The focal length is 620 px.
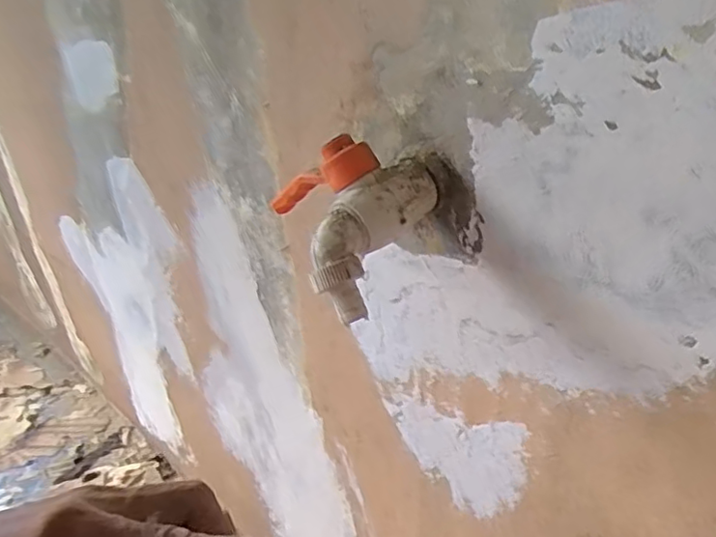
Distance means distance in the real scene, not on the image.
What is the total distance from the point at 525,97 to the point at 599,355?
0.421 ft

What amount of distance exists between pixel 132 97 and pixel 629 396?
1.662 ft

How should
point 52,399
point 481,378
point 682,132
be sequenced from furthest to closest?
point 52,399
point 481,378
point 682,132

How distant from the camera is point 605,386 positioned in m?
0.30

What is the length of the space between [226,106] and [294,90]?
0.07m

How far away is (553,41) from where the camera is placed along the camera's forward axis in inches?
9.91

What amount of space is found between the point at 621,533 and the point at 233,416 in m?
0.47

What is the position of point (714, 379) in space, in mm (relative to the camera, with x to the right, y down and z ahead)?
(152, 47, 254)

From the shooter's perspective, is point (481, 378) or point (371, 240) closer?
point (371, 240)

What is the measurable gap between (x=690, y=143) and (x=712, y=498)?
16.6cm

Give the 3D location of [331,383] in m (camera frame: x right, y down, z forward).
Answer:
(-0.021, 0.093, 0.499)

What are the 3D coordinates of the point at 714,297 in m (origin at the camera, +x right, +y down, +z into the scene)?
(0.144, 0.012, 0.241)

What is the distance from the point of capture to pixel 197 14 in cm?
44.6

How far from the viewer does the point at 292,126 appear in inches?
16.73

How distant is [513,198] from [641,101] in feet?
0.25

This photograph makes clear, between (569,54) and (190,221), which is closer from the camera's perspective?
(569,54)

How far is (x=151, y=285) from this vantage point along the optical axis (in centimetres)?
76.4

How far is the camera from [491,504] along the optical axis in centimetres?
40.9

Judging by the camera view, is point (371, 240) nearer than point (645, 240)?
No

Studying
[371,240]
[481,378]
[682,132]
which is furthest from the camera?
[481,378]

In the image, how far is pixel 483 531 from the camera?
0.43 meters

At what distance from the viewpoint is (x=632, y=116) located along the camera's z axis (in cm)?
23.9

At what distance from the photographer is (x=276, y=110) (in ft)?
1.42
